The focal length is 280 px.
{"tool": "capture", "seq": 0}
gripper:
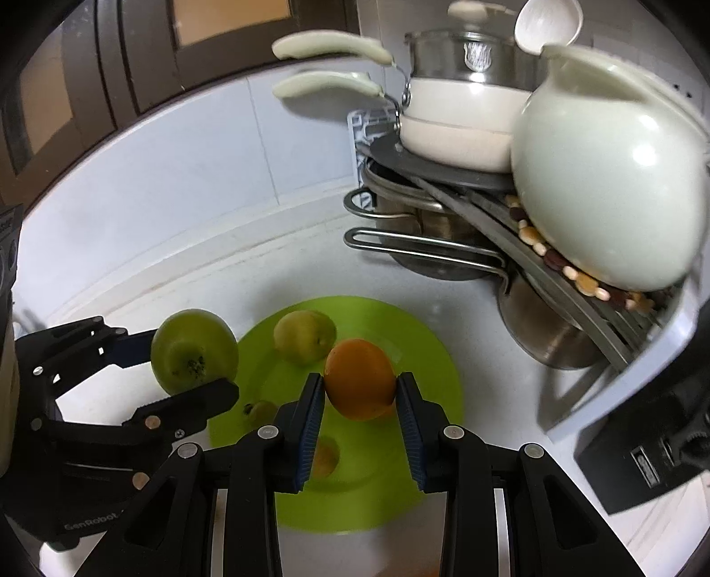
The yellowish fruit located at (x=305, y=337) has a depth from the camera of two hundred twenty-five millimetres.
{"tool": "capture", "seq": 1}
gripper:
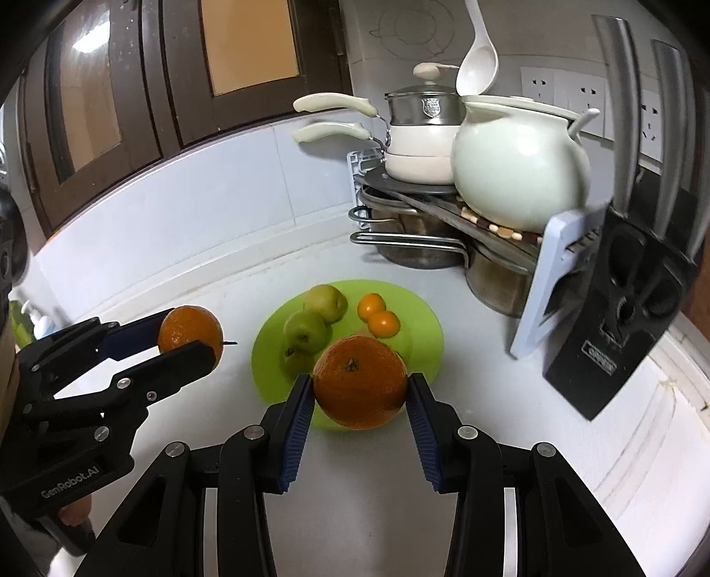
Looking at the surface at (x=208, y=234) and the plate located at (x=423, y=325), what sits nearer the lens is the plate located at (x=423, y=325).
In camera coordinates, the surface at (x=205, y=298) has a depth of four hundred fifty-one millimetres.
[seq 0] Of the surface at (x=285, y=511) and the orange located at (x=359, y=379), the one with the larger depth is the surface at (x=285, y=511).
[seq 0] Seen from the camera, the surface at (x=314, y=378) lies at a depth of one hundred eleven millimetres.
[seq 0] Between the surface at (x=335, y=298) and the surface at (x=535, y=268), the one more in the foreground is the surface at (x=535, y=268).
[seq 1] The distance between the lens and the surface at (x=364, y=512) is one hundred seventy millimetres.
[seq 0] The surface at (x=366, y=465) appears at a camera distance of one hundred eighty millimetres.
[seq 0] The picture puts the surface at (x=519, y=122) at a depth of one hundred thirty millimetres.
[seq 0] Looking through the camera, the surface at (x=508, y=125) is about one hundred eighty millimetres away.
